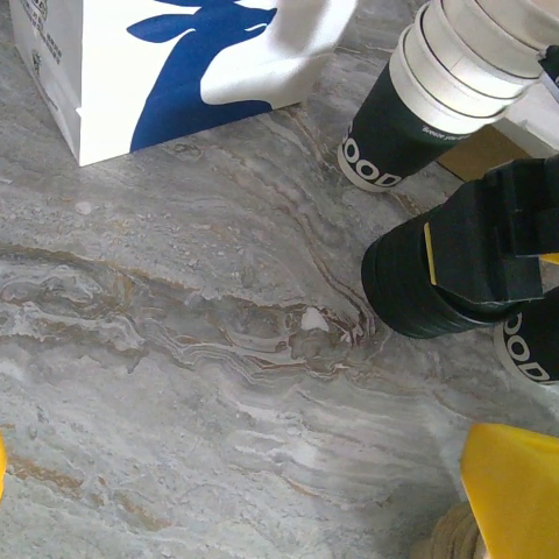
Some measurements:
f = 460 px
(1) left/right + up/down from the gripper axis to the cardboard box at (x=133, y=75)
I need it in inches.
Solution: 2.3 in left, then 2.6 in up
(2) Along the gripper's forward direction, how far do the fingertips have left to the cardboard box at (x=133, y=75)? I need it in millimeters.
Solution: Approx. 223 mm
